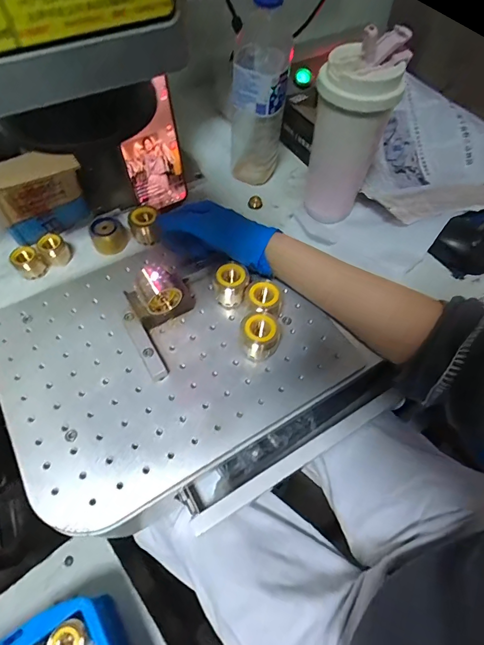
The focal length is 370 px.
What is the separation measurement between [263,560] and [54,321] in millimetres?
369

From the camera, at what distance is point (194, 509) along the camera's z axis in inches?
14.74

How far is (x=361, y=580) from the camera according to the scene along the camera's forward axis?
452mm

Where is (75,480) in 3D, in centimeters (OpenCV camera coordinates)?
(-14.9, 14.2, 32.8)

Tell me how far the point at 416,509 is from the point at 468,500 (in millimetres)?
65

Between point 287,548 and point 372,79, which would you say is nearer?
point 372,79

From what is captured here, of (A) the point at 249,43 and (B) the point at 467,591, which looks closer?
(B) the point at 467,591

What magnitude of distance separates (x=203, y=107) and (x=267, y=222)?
1.121ft

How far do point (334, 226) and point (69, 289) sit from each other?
1.152ft

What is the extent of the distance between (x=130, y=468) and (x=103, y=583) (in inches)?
12.67

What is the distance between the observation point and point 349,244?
478 mm

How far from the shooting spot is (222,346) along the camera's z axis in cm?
40.2

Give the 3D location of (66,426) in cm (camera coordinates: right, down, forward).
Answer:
(-16.9, 10.0, 35.3)

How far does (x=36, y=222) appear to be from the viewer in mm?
457

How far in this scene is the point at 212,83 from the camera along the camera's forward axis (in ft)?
2.286

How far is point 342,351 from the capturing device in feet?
1.348

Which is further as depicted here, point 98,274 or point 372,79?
point 98,274

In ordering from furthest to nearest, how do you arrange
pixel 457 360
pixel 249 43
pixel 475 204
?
pixel 475 204 > pixel 249 43 > pixel 457 360

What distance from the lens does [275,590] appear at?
0.411 metres

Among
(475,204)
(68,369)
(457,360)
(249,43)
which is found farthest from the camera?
(475,204)

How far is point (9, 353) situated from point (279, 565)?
394mm

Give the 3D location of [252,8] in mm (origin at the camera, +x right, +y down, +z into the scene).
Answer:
(11, -335, 392)

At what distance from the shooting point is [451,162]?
558 mm
